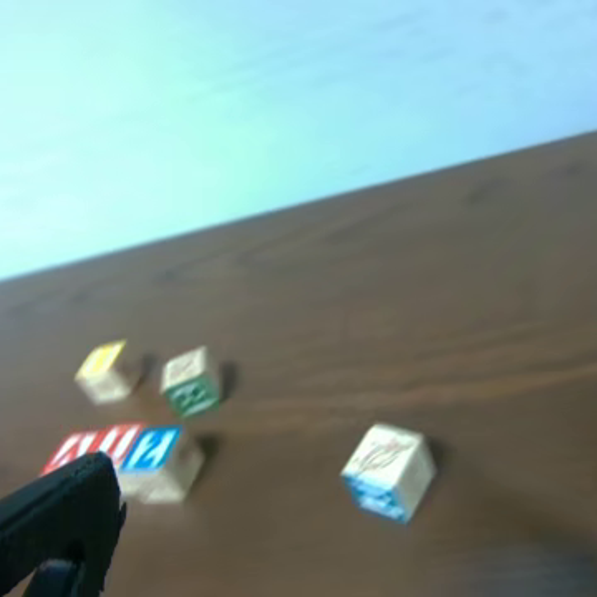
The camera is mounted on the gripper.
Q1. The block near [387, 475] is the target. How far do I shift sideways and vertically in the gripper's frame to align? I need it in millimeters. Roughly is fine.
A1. right: 6 mm and down: 107 mm

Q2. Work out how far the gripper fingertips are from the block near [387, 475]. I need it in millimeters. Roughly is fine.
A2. 161 mm

